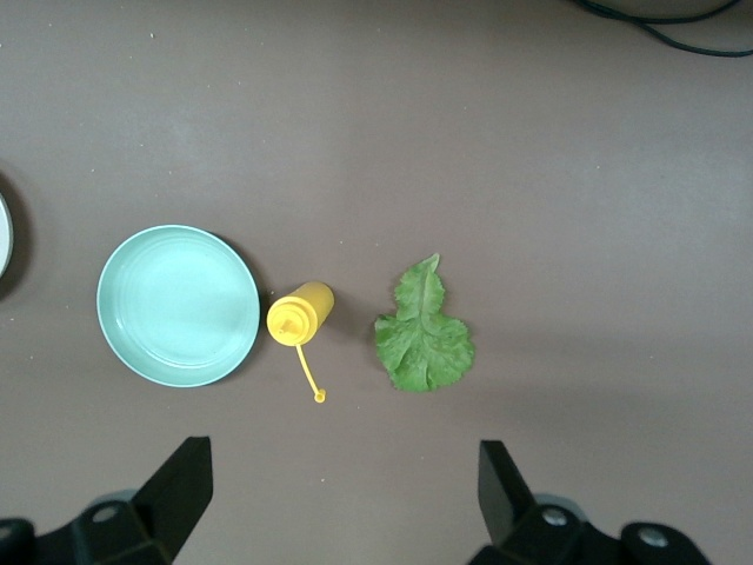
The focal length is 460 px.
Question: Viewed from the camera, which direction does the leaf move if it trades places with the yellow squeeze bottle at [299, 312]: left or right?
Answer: left

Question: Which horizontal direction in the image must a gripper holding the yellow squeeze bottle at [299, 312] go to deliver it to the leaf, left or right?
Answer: right

